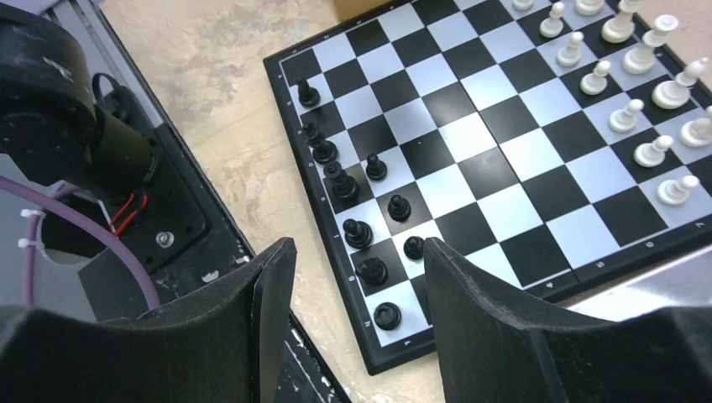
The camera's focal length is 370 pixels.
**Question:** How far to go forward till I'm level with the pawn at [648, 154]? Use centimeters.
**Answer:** approximately 8.7 centimetres

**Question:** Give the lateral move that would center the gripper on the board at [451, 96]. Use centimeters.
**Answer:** right: 6.9 centimetres

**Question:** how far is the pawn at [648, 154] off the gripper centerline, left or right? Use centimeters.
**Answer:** right: 18.3 centimetres

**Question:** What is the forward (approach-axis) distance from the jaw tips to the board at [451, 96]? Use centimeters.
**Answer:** approximately 15.9 centimetres

